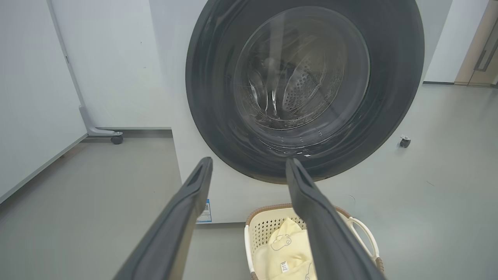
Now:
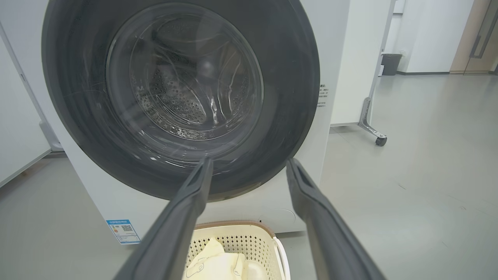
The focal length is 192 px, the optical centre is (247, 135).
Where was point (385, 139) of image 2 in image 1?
[409, 141]
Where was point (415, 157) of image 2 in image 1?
[437, 159]
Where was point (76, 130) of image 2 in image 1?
[198, 111]
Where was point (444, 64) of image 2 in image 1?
[450, 75]
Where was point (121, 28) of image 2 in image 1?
[259, 23]
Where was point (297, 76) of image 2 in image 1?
[400, 78]
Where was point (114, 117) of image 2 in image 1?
[228, 102]
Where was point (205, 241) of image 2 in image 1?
[280, 220]
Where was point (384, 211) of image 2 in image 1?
[420, 203]
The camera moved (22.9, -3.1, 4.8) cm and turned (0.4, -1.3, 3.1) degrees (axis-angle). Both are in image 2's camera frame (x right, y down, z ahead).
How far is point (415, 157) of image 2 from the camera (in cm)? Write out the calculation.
In image 1: (437, 159)
Lens distortion: too large to triangulate
Depth: about 94.1 cm
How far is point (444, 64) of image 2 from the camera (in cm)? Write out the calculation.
In image 1: (450, 75)
Lens distortion: too large to triangulate
Depth: about 277.2 cm
